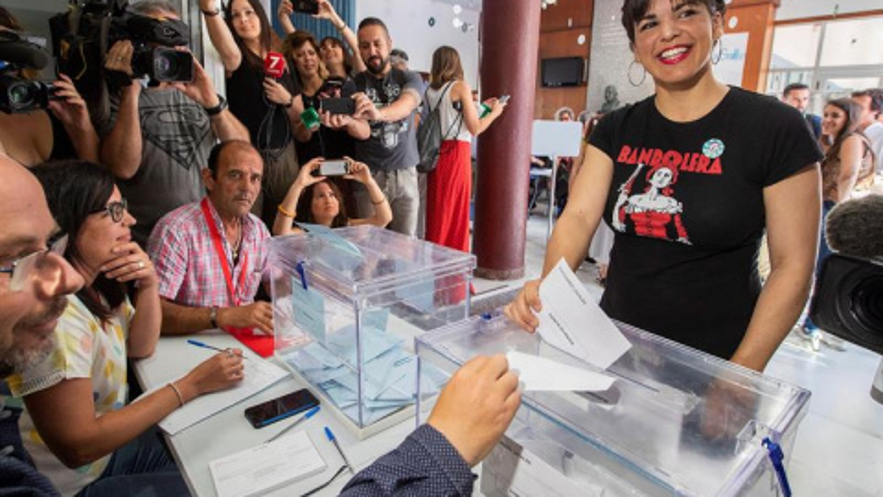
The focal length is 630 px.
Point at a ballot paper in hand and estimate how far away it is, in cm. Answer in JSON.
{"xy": [554, 374], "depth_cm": 87.0}
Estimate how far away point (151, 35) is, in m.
1.787
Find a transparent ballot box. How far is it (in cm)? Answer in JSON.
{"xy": [363, 315], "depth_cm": 116.5}
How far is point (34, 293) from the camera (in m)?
0.811
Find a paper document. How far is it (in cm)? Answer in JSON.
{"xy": [223, 398], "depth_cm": 120.5}
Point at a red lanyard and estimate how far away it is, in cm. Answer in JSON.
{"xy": [223, 254], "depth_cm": 166.7}
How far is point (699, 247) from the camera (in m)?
1.184
